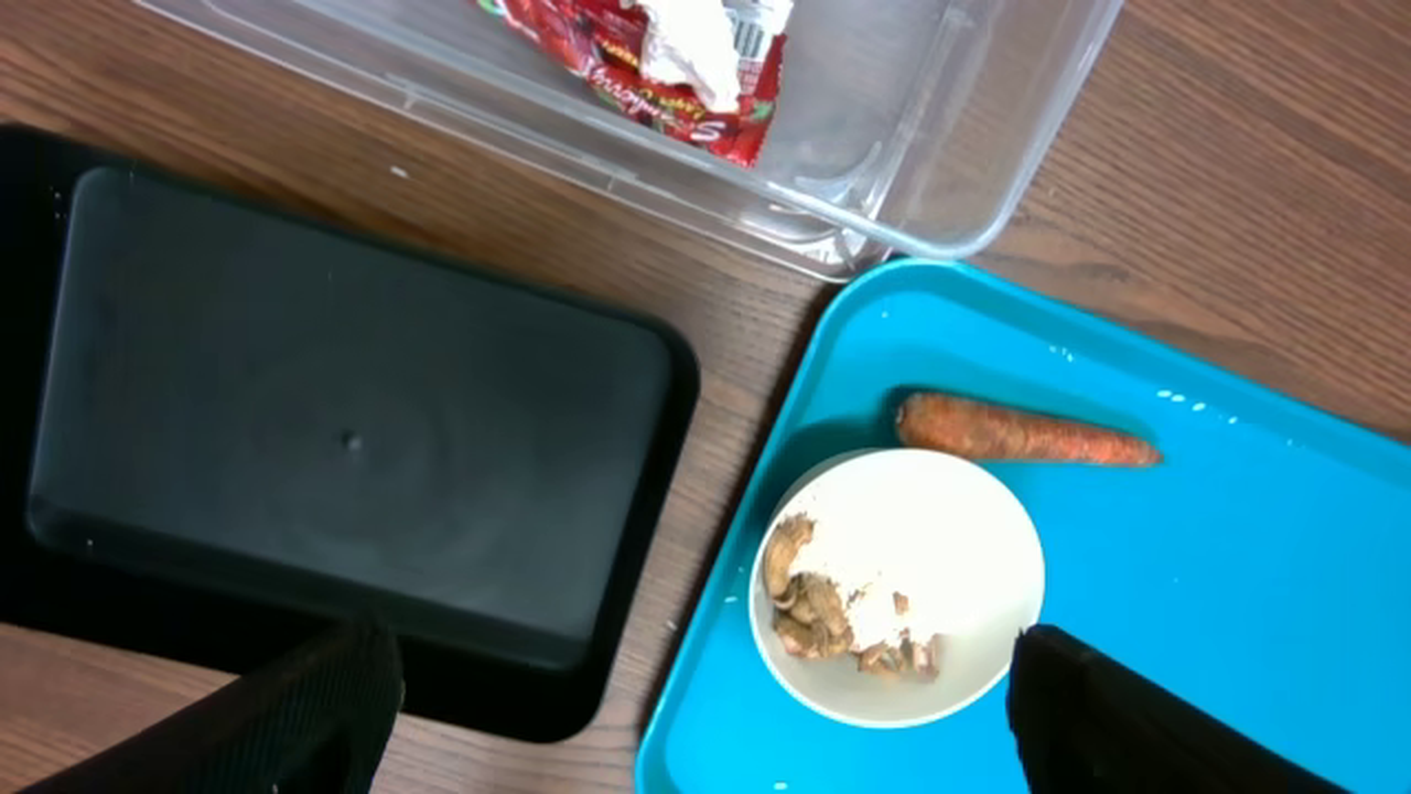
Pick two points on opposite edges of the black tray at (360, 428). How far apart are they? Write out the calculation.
Physical size ~ 19.3 cm
Opposite edges: (224, 668), (356, 238)
Apparent size = sqrt((356 - 224)**2 + (668 - 238)**2) = 450 px
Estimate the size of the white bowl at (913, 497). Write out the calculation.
Physical size ~ 11.8 cm
Opposite edges: (752, 588), (1041, 588)
Apparent size = 1041 - 752 = 289 px
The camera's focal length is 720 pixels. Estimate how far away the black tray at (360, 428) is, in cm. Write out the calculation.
Distance from the camera = focal length * physical size / apparent size = 720 * 19.3 / 450 = 30.9 cm
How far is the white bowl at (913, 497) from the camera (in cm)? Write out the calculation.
Distance from the camera = focal length * physical size / apparent size = 720 * 11.8 / 289 = 29.4 cm
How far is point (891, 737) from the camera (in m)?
0.35
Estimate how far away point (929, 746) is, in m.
0.36
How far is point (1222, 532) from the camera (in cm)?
34.4
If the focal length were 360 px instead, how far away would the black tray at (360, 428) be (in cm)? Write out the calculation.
Distance from the camera = focal length * physical size / apparent size = 360 * 19.3 / 450 = 15.4 cm
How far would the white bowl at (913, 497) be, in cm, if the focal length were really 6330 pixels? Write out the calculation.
Distance from the camera = focal length * physical size / apparent size = 6330 * 11.8 / 289 = 258.5 cm
